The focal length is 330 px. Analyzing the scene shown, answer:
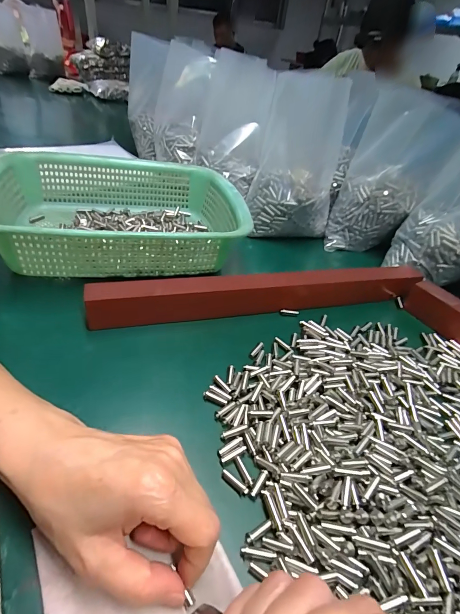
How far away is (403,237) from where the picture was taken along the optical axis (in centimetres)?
45.8

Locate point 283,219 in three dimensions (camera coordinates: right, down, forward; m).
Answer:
(0.081, -0.131, 0.497)

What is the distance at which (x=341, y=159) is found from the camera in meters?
0.55

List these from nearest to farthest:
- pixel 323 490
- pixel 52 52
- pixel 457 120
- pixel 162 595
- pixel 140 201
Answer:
pixel 162 595 < pixel 323 490 < pixel 457 120 < pixel 140 201 < pixel 52 52

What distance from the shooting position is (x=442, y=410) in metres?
0.29

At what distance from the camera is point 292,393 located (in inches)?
11.42

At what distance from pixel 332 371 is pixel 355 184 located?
1.087 ft

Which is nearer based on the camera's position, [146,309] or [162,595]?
[162,595]

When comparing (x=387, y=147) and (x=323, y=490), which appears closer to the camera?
(x=323, y=490)

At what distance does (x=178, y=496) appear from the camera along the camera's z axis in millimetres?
162

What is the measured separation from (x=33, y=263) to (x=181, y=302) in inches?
6.21

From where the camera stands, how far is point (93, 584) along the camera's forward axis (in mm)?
177

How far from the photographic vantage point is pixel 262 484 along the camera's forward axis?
226 mm

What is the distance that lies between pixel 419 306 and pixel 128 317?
34.2 centimetres

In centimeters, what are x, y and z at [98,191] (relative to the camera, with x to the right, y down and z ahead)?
(-19.6, -17.1, 49.4)

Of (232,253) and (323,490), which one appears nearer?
(323,490)

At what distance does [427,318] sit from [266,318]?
0.20m

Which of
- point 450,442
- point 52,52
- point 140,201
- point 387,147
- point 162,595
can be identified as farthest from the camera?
point 52,52

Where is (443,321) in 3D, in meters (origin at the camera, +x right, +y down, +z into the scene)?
(0.247, 0.017, 0.383)

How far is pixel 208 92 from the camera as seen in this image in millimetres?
583

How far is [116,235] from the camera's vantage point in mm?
326

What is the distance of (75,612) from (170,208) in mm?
481

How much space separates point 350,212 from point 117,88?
1.10m
